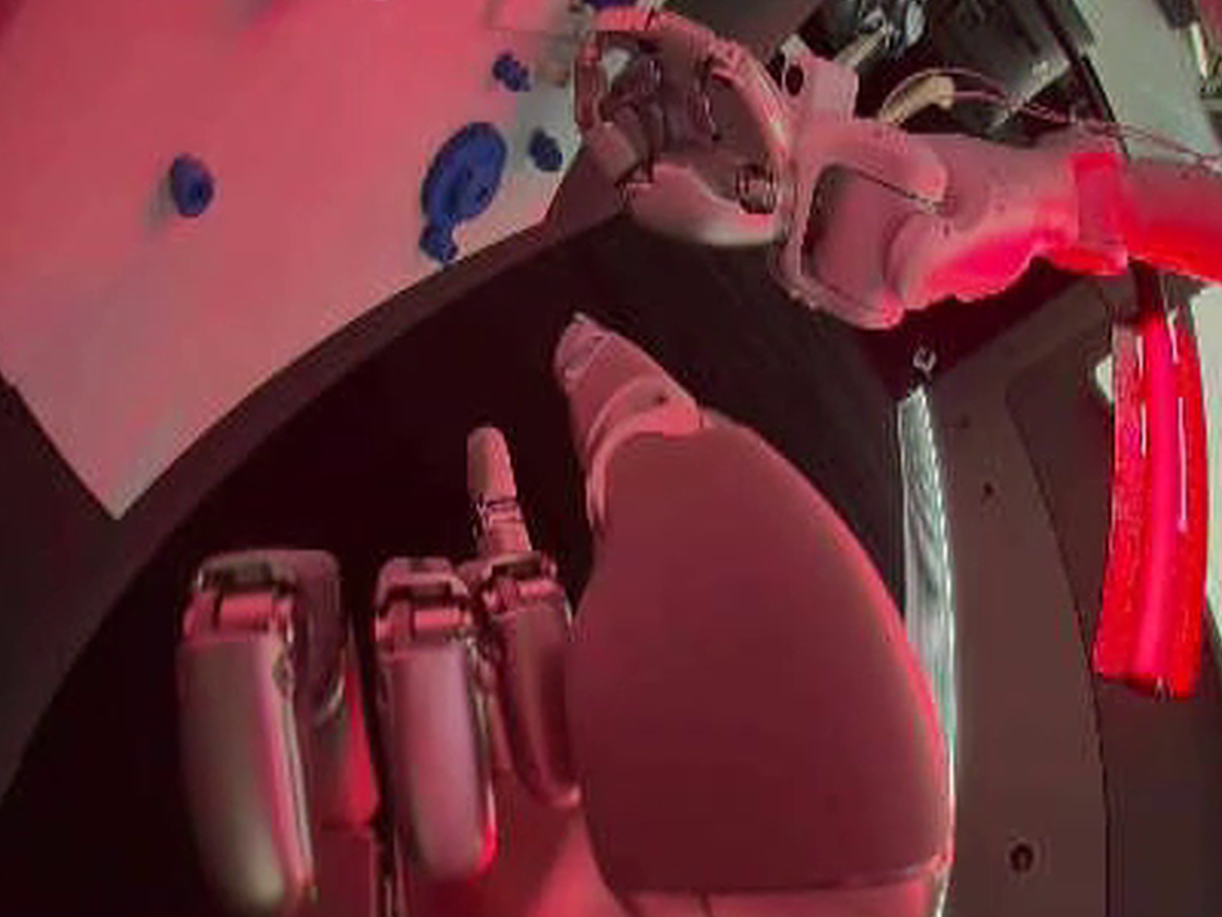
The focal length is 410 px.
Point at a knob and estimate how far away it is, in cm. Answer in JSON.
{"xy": [462, 181], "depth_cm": 20.7}
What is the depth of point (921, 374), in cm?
206.2
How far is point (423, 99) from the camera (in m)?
0.149
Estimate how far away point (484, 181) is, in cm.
21.7
